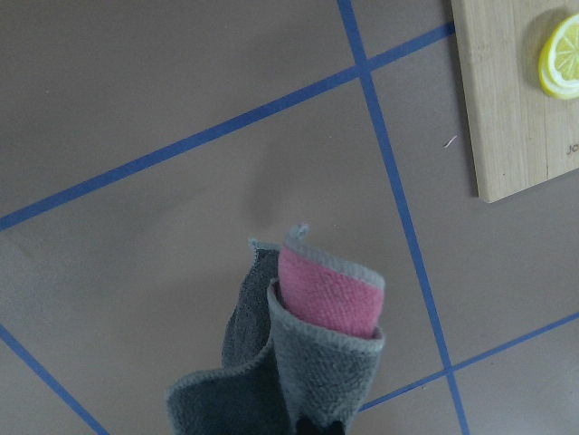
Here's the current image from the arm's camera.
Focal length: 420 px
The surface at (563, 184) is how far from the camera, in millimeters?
approx. 436 mm
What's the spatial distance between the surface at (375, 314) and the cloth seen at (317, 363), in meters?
approx. 0.020 m
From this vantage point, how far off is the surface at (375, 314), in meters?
approx. 0.111 m
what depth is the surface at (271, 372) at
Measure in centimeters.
approx. 12.0 cm
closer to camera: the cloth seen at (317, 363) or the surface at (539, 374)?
the cloth seen at (317, 363)
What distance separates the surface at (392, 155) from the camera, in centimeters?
approx. 38.5 cm
